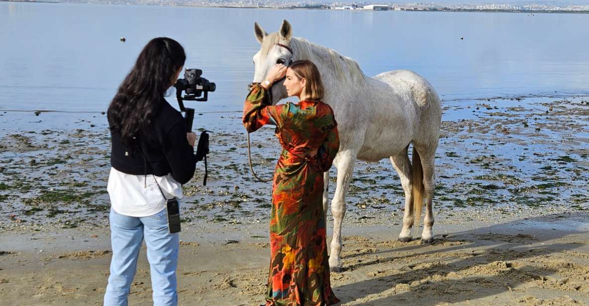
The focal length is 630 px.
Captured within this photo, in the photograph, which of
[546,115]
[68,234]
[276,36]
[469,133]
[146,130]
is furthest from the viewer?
[546,115]

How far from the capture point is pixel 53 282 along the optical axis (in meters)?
5.76

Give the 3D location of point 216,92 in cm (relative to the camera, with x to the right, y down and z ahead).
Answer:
(-249, -194, 2002)

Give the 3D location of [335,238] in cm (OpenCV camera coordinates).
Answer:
(41, 86, 627)

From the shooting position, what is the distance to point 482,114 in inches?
675

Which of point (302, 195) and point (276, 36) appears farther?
point (276, 36)

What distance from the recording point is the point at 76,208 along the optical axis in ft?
26.9

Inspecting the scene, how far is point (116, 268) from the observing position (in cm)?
404

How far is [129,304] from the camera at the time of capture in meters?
5.27

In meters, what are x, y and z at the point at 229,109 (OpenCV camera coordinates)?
(-1.76, -1.19, 16.98)

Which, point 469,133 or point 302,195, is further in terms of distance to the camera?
point 469,133

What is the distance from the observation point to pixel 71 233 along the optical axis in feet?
24.0

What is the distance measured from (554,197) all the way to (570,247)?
7.94 feet

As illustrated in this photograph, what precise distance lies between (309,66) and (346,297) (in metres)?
2.22

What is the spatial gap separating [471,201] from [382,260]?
9.97 feet

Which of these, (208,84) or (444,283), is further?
(444,283)

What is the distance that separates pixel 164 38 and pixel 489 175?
310 inches

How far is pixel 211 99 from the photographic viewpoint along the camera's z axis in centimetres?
1873

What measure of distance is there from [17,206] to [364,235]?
4.49 meters

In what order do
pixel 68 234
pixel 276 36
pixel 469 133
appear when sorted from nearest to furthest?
pixel 276 36, pixel 68 234, pixel 469 133

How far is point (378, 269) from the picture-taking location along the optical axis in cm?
634

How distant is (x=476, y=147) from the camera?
12875 mm

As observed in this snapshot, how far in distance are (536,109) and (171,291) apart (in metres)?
16.5
